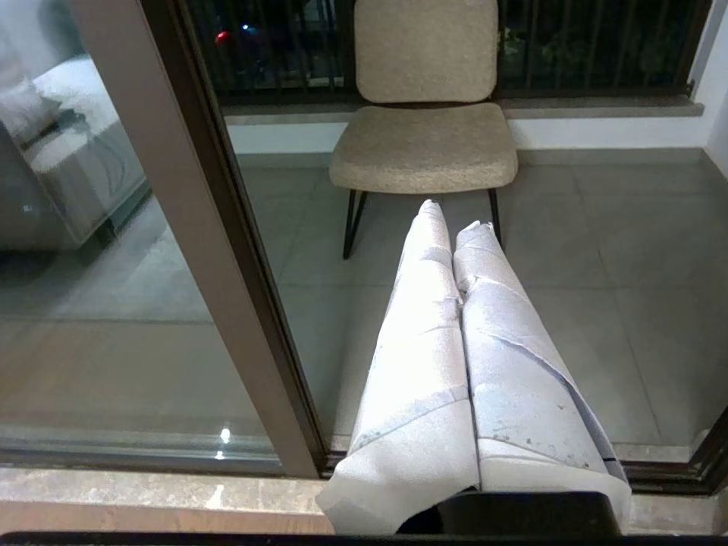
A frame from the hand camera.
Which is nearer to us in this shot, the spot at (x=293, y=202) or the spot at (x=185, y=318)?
the spot at (x=185, y=318)
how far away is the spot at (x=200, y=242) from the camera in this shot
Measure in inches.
28.0 in
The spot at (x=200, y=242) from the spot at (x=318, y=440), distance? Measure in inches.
25.2 in
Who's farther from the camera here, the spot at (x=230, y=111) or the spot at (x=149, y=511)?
the spot at (x=230, y=111)
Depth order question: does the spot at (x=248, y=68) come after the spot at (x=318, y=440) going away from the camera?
yep
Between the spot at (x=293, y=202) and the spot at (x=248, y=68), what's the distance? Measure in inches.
25.0 in
